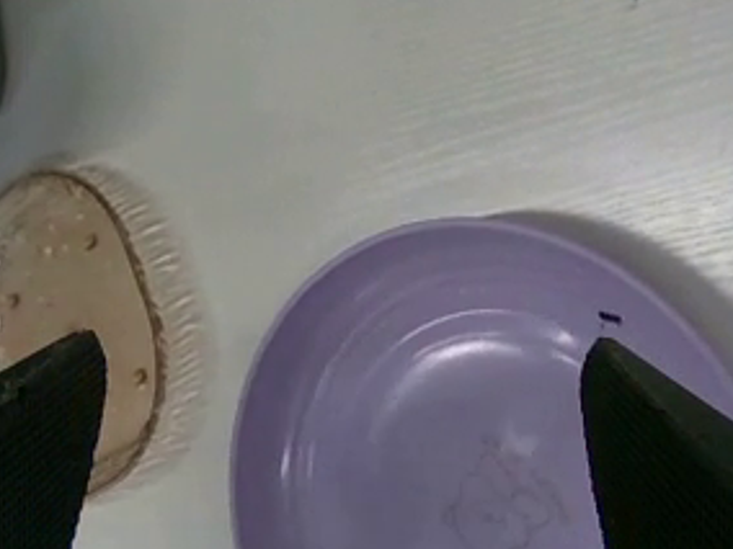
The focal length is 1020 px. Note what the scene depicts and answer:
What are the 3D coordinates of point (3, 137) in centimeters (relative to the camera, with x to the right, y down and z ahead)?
(-17.4, -6.6, 48.4)

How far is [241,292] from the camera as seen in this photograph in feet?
1.327

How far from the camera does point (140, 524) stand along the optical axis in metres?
0.445

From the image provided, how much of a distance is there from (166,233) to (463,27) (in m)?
0.159

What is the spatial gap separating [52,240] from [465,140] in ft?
0.699

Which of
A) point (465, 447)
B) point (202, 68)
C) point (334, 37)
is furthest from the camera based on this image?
point (202, 68)

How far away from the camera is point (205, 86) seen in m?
0.408

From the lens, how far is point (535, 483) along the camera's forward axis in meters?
0.334

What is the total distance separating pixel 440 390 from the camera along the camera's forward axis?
352 mm

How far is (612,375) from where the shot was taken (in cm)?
13.0

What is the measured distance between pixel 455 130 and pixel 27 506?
24.8 cm

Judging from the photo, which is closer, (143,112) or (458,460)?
(458,460)

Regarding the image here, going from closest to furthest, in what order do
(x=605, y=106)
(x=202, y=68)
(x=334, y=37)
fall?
1. (x=605, y=106)
2. (x=334, y=37)
3. (x=202, y=68)

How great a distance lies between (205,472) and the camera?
42.1cm

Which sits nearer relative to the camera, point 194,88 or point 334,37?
point 334,37

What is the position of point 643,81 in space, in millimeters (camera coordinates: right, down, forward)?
(85, -59, 307)

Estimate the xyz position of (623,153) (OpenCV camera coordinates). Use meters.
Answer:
(0.080, -0.038, 0.312)

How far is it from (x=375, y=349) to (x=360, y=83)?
0.096m

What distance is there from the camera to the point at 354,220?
0.371 m

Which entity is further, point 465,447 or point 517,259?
point 465,447

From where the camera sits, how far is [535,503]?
33.4 centimetres

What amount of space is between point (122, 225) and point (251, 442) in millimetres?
116

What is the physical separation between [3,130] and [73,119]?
1.99 inches
